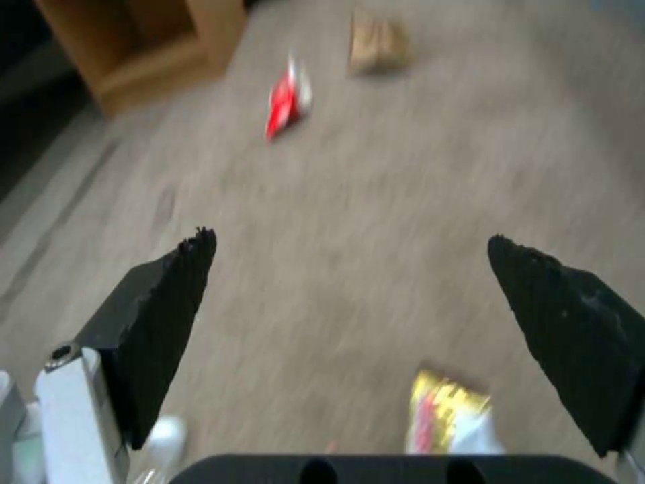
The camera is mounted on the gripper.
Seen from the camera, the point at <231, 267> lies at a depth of 48.0 centimetres.
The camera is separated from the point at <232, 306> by 43.8 centimetres.
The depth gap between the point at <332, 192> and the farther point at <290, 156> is 8.4 centimetres.
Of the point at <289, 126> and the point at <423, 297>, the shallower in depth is the point at <423, 297>.
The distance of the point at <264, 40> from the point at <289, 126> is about 40.9 centimetres.
